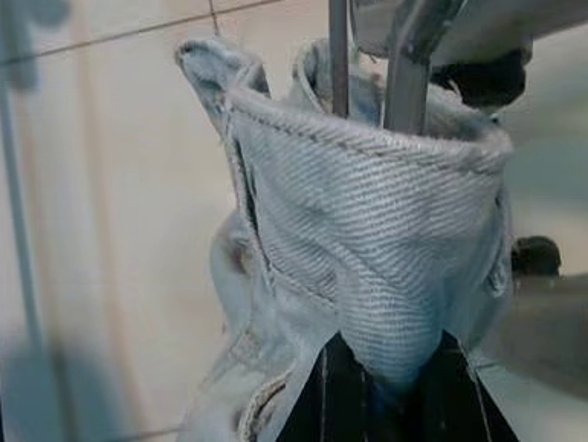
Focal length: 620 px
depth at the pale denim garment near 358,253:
8 cm
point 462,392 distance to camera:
8 cm
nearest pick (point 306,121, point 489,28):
point 306,121
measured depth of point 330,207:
8 cm
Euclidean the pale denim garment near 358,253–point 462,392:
2 cm
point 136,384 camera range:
82 cm
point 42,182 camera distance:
85 cm
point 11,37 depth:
88 cm
